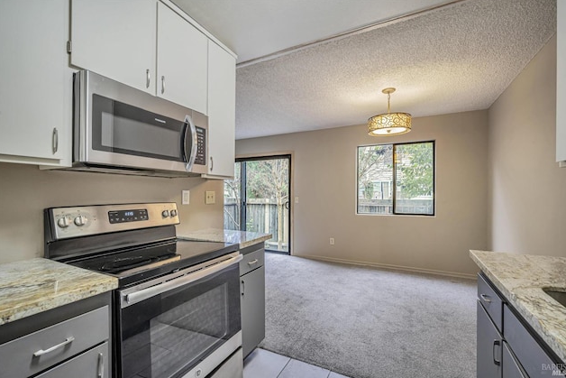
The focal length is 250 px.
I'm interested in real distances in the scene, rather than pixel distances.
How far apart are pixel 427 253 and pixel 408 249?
0.88ft

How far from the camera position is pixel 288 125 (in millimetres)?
4530

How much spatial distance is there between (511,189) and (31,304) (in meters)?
3.79

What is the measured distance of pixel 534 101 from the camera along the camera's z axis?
2.21m

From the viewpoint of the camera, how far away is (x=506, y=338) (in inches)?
38.1

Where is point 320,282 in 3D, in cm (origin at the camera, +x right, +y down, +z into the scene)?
(52, 130, 352)

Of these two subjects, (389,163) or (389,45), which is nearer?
(389,45)

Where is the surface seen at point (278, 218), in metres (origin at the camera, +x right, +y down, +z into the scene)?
(-0.08, 0.62, 5.26)

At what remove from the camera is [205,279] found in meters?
1.36

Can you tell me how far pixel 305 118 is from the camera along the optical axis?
13.4 feet

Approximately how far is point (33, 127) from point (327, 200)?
4139 mm

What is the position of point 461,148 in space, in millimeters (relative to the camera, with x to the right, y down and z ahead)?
(2678, -607, 3768)

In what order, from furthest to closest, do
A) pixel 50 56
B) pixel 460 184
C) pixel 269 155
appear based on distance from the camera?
pixel 269 155
pixel 460 184
pixel 50 56

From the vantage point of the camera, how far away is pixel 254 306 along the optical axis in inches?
73.6

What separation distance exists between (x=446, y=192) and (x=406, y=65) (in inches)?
92.9

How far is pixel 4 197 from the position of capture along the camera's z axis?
1.14 m

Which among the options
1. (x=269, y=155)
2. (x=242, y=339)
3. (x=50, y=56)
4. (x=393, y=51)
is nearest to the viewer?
(x=50, y=56)

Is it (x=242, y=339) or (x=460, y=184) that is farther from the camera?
(x=460, y=184)

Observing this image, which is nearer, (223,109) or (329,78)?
(223,109)

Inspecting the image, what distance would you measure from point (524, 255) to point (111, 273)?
6.76 feet

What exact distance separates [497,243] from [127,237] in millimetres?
3993

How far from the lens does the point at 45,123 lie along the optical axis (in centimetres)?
103

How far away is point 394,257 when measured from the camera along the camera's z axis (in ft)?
13.6
